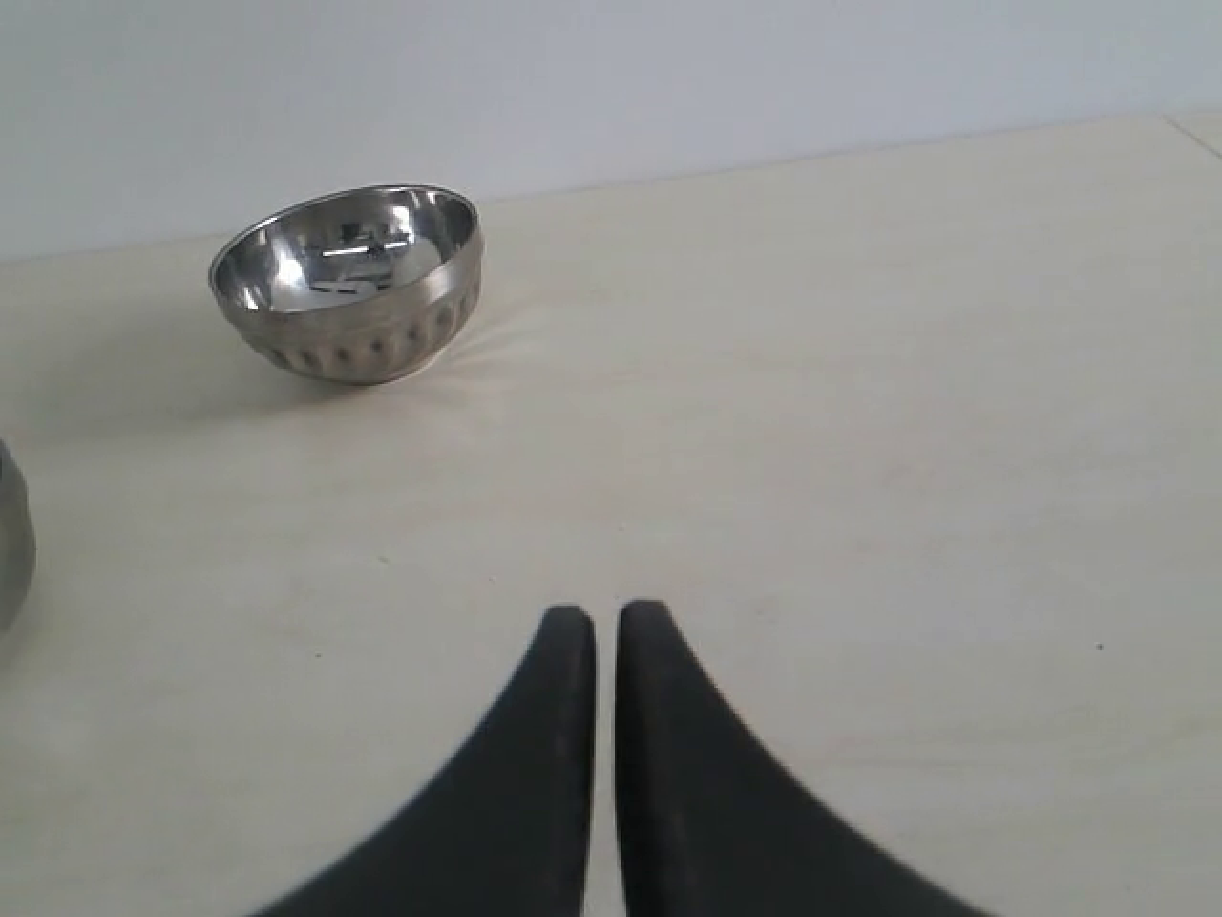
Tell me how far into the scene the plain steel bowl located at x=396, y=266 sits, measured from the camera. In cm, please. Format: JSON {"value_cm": 51.1}
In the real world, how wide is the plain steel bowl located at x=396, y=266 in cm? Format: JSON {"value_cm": 12.1}
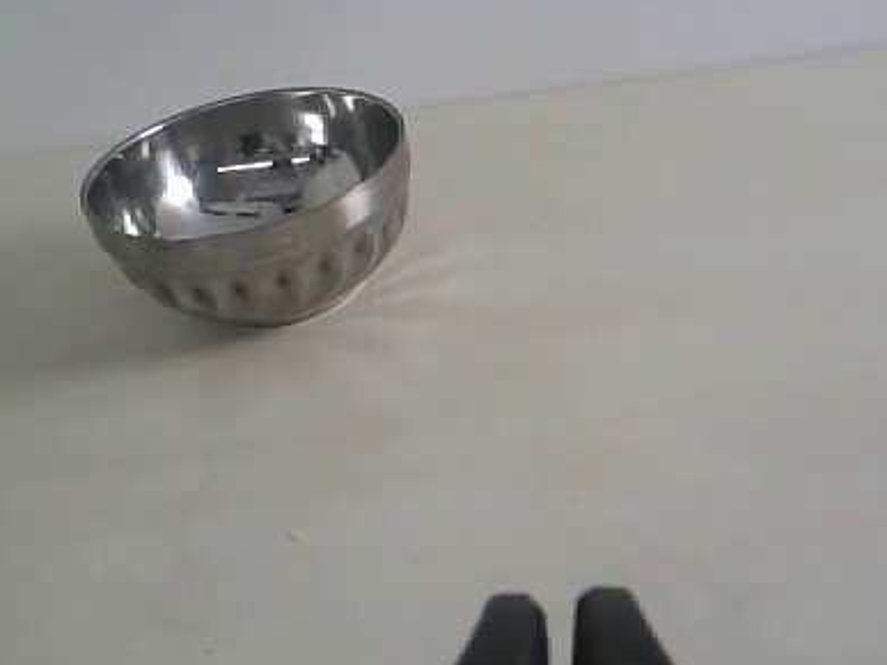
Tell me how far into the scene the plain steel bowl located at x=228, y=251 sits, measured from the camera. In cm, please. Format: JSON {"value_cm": 42.4}
